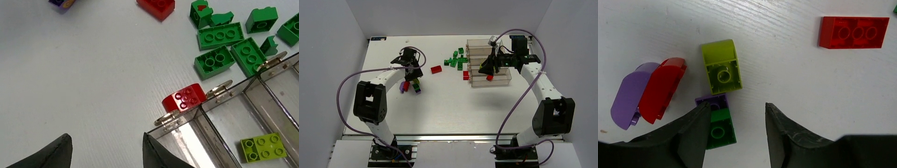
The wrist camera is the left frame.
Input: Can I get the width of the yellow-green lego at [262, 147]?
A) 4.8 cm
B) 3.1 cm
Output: B
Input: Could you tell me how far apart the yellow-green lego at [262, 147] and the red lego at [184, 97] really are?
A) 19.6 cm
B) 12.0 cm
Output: B
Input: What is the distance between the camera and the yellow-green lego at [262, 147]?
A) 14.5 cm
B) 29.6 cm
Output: B
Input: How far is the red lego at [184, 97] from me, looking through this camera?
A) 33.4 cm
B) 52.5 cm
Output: A
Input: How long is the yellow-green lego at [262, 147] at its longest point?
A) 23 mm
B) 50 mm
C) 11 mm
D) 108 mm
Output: B
